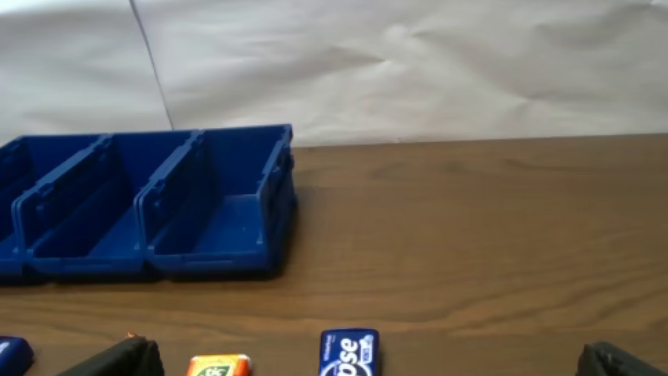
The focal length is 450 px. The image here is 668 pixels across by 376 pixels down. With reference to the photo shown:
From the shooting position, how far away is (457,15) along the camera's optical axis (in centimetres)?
52.1

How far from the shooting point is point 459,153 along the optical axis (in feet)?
1.870

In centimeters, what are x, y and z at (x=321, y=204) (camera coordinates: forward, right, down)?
(49.1, -1.2, 1.8)

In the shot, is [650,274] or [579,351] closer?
[579,351]

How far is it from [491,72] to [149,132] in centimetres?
40.1

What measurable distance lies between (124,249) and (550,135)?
1.719 ft

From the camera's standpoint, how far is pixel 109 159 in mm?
488

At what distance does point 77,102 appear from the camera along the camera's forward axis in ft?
2.052

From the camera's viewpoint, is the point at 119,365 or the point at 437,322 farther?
the point at 437,322

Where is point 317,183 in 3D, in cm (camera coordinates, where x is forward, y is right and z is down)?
(53.3, -1.8, -0.4)

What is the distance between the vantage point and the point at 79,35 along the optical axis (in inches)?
22.80

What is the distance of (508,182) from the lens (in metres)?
0.495

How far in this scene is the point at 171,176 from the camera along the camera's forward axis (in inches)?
15.96

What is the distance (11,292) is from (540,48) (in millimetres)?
599

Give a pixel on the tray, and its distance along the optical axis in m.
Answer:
[115,214], 0.491 m

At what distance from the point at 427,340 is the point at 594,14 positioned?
17.22 inches

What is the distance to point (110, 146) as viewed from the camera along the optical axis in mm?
488

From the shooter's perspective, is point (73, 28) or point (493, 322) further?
point (73, 28)
